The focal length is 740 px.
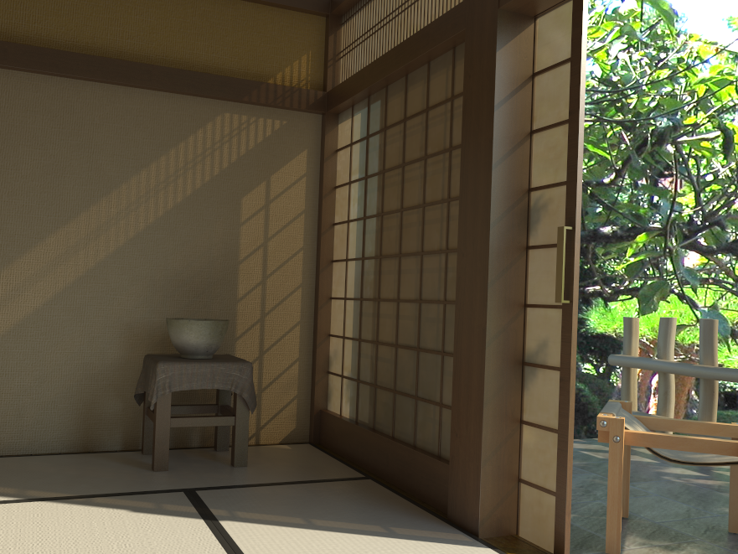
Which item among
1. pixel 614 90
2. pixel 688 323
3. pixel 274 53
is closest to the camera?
pixel 274 53

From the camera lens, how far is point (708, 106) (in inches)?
328

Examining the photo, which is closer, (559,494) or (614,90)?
(559,494)

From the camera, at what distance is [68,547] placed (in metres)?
2.75

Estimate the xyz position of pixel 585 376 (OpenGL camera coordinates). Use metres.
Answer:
(2.60, -1.19, -8.90)

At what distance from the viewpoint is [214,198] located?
4781 millimetres

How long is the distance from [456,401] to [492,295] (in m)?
0.53

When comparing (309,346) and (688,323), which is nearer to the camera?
(309,346)

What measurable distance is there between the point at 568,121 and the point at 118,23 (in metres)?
2.95

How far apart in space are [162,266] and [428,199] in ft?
5.98

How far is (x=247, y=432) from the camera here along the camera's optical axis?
4186 mm

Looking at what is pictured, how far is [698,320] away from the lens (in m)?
8.29

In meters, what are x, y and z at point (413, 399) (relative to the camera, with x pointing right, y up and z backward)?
(0.23, -0.64, -3.88)

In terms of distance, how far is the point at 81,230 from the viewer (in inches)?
175

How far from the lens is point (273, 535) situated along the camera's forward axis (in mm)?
2986

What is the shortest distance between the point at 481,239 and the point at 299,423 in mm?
2346

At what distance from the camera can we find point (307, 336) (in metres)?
5.03

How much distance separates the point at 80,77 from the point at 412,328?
2.47 meters

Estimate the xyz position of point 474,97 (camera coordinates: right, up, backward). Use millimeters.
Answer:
(466, 791, -3297)

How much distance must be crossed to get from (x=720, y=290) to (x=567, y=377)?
20.0ft

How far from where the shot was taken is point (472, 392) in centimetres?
320

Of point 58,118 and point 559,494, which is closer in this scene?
point 559,494

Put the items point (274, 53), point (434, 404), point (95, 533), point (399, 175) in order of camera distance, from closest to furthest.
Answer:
1. point (95, 533)
2. point (434, 404)
3. point (399, 175)
4. point (274, 53)
